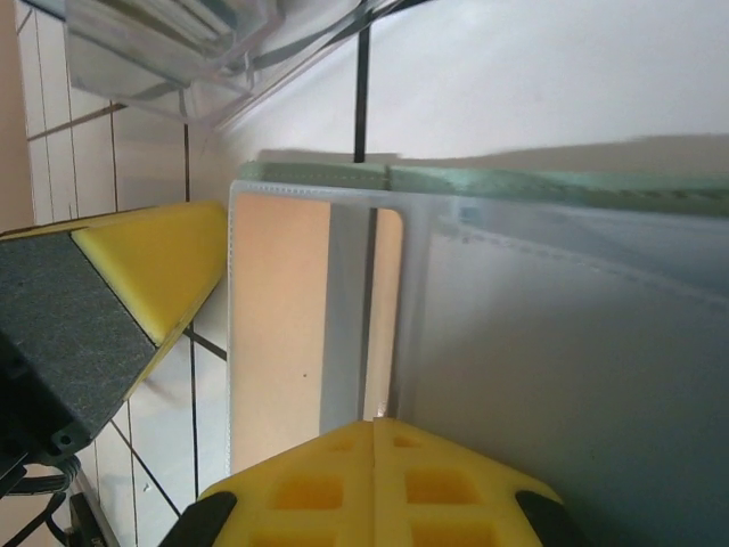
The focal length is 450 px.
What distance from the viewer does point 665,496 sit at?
0.064m

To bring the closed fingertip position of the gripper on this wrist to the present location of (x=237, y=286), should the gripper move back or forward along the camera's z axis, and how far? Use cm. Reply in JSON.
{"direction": "forward", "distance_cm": 4.3}

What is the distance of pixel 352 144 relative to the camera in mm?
105

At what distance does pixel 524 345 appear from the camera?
0.078m

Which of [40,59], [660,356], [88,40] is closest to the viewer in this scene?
[660,356]

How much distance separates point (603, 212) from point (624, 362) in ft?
0.074

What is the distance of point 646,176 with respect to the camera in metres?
0.062

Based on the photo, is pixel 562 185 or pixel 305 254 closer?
pixel 562 185

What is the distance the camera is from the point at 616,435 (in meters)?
0.068

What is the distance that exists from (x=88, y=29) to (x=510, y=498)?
0.410ft

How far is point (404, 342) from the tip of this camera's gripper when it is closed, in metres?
0.022

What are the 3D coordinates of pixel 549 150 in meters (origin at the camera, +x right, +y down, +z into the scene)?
(0.030, -0.020, 0.072)

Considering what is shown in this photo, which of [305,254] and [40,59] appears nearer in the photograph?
[305,254]

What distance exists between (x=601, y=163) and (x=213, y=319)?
0.144 meters

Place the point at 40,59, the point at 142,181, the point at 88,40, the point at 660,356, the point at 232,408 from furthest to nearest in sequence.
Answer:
the point at 40,59 → the point at 142,181 → the point at 232,408 → the point at 88,40 → the point at 660,356

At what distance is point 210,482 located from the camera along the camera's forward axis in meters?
0.190

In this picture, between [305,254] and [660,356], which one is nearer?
[660,356]

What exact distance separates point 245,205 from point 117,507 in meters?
0.310

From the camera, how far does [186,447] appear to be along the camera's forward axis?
0.680 ft

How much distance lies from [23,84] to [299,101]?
484 millimetres

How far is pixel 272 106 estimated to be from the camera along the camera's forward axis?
12.8 cm

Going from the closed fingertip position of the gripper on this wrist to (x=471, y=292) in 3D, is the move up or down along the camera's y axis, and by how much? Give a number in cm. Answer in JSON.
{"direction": "up", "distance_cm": 3.2}

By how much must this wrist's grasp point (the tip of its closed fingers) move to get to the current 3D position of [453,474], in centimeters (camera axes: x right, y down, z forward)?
(1.2, -0.4, -2.3)

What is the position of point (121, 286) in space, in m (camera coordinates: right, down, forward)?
(-0.064, 0.002, 0.117)

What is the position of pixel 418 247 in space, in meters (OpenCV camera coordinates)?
(0.011, -0.006, 0.091)

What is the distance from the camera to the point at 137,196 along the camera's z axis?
8.75 inches

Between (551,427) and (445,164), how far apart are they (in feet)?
0.167
